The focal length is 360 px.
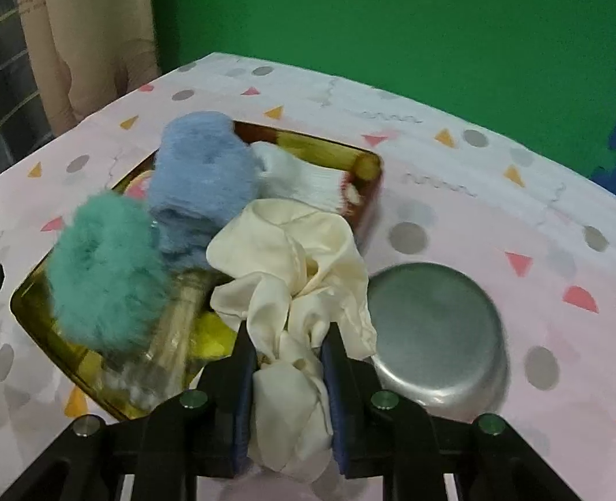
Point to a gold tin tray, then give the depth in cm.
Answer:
(32, 299), 18.8 cm

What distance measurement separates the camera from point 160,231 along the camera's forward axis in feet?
0.522

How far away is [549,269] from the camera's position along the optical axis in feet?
0.794

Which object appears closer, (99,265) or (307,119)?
(99,265)

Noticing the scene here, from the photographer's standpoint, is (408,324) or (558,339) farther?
(558,339)

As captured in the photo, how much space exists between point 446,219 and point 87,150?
401mm

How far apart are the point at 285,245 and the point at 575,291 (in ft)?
0.824

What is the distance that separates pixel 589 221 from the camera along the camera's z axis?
0.271 meters

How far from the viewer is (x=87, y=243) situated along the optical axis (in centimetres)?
16.1

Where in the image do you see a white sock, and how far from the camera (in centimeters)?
[311, 178], 25.0 centimeters

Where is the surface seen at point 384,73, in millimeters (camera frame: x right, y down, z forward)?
(101, -227, 410)

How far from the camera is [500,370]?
6.49 inches

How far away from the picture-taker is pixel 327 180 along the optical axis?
0.834 feet

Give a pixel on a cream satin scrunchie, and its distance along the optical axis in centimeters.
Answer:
(294,265), 12.1 centimeters

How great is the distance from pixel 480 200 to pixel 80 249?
1.013ft

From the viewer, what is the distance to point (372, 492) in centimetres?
15.5

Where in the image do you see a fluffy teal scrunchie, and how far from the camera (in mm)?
(106,276), 150 mm

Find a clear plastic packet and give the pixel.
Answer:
(154, 358)

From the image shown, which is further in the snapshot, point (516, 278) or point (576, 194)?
point (576, 194)

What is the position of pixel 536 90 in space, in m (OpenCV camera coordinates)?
(0.258, -0.173, 0.306)

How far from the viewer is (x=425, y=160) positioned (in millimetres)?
327

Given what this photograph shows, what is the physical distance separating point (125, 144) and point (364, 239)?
0.294 m

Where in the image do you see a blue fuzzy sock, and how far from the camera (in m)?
[201,190], 0.159 m
